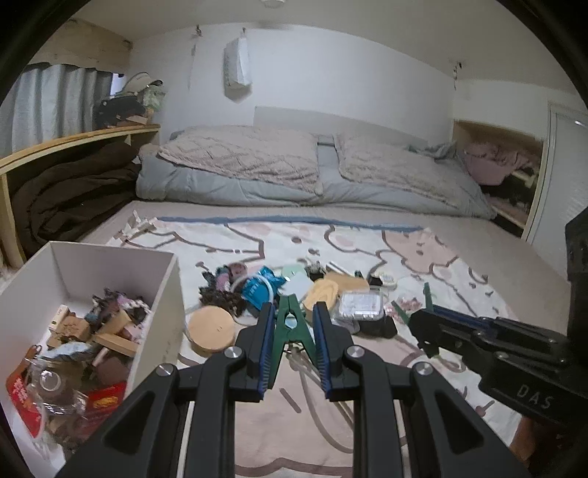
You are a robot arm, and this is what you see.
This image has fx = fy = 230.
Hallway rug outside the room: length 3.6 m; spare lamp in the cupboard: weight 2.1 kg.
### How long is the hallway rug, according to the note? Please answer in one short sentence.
The hallway rug is 3.6 m long.

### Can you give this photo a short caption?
Cluttered bed in a bright room

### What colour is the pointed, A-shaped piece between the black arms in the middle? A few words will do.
Dark green

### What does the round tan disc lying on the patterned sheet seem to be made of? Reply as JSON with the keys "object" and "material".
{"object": "round tan disc", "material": "wood"}

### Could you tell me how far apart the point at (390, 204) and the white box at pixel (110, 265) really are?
Around 999 mm

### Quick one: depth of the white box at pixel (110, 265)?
Around 251 mm

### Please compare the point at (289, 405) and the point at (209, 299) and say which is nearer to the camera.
The point at (289, 405)

